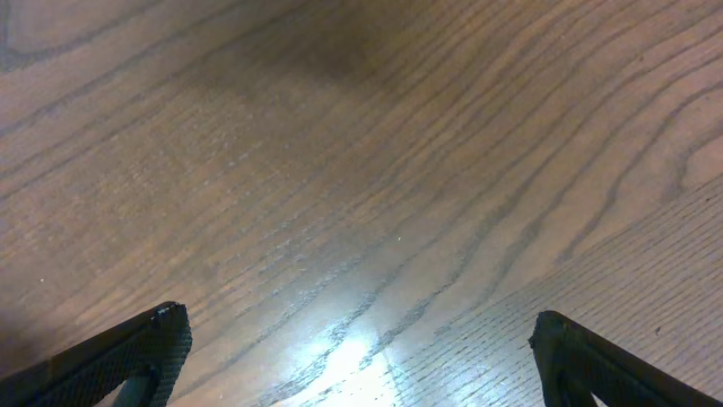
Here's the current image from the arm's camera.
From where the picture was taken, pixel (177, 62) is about 19.3 centimetres away.
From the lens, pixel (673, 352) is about 20.9 centimetres away.
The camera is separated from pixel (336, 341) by 21.0 centimetres.
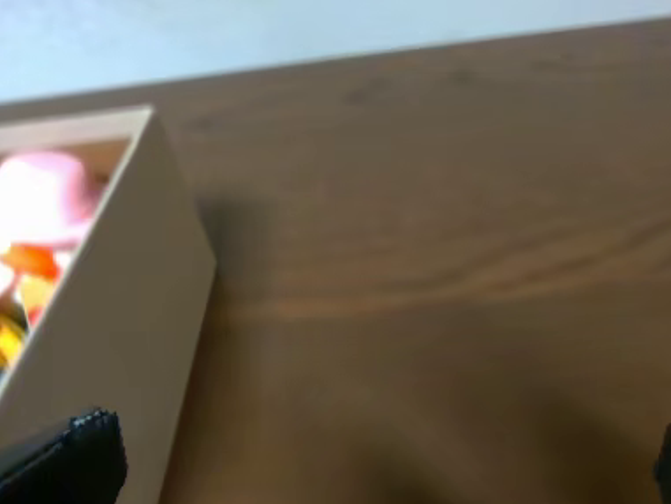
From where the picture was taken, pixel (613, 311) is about 26.7 centimetres away.
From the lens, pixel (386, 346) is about 27.6 centimetres away.
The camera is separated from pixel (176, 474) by 24.4 centimetres.
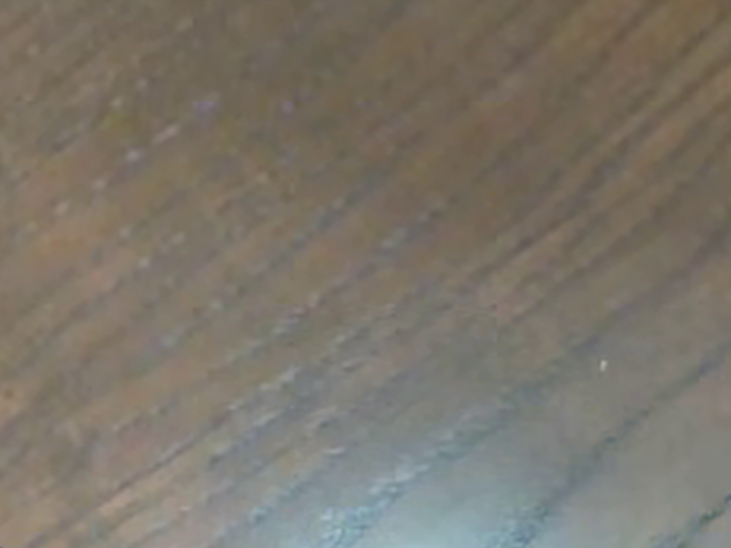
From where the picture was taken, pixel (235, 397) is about 20.9 centimetres away.
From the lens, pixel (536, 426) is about 20.2 centimetres away.
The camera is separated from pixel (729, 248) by 19.3 centimetres.
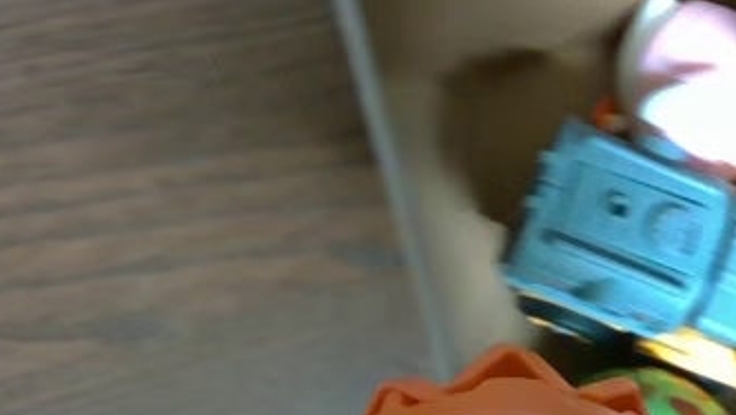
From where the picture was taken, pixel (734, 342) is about 17.4 centimetres away.
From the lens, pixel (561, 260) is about 17.9 centimetres away.
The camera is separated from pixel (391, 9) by 18.8 centimetres.
